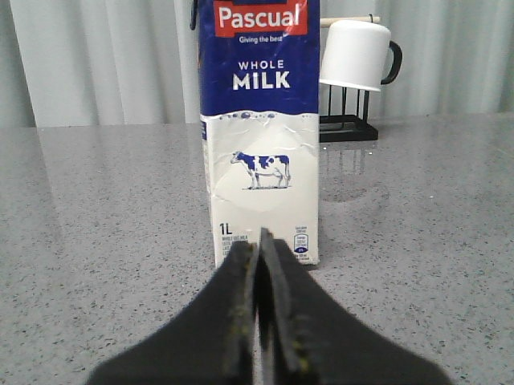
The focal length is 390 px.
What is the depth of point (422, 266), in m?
0.29
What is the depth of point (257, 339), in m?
0.21
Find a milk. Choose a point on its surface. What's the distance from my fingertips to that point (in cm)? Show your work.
Where the fingertips would meet: pixel (256, 288), depth ≈ 11.6 cm
Milk: pixel (259, 44), depth ≈ 23.9 cm
Ahead = object depth - fingertip depth = 23.9 - 11.6 = 12.3 cm
Right of the fingertips ≈ 0.2 cm
Down from the fingertips ≈ -11.2 cm
Straight-line distance = √(ahead² + right² + down²) = √(12.3² + 0.2² + (-11.2)²) = 16.6 cm
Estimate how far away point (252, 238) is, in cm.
27.1
